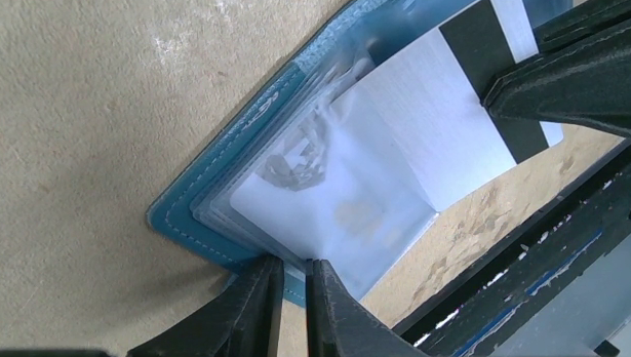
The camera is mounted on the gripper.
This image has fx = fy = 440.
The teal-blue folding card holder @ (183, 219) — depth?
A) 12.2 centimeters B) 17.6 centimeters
A
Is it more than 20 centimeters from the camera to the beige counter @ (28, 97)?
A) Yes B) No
B
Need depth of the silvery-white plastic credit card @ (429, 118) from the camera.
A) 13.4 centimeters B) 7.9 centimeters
A
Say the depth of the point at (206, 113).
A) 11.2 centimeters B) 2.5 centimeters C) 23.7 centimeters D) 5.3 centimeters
A
